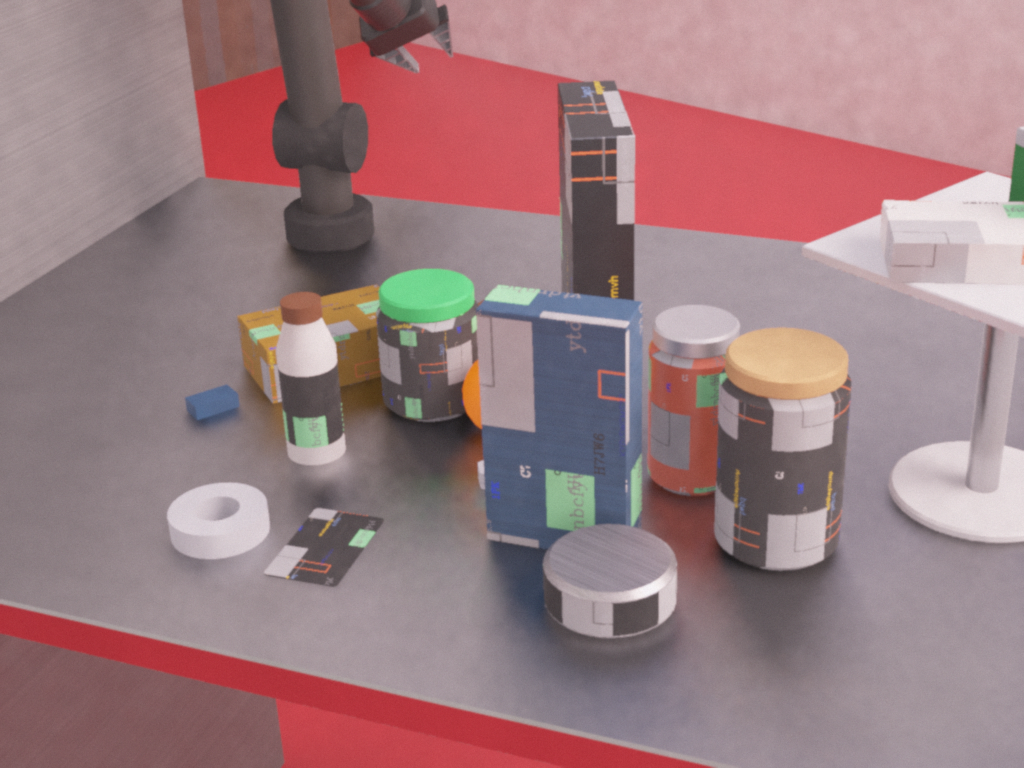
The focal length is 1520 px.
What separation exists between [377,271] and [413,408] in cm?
31.2

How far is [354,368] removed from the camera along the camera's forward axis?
4.138 feet

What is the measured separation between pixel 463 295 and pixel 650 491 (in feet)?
0.698

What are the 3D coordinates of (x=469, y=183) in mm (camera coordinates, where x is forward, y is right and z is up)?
(4217, -118, 556)

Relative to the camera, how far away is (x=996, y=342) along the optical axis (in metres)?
1.016

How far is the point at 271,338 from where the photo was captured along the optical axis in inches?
48.80

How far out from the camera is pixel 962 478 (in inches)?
42.83

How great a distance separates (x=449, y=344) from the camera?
1.172 meters

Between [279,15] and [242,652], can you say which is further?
[279,15]

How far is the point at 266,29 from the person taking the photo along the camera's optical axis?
5242 mm

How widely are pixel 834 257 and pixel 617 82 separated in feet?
13.344

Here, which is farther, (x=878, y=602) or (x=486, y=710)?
(x=878, y=602)

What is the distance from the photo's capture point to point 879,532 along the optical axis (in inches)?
41.13

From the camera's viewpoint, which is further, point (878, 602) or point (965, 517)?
point (965, 517)

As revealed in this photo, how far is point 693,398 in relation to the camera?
105.1 centimetres

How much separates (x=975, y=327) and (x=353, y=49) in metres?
4.439

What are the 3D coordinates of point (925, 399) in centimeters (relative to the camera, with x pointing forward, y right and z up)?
(121.0, 32.9, -1.2)

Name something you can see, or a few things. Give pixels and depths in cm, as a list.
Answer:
- bottle [309,382]: 111.9 cm
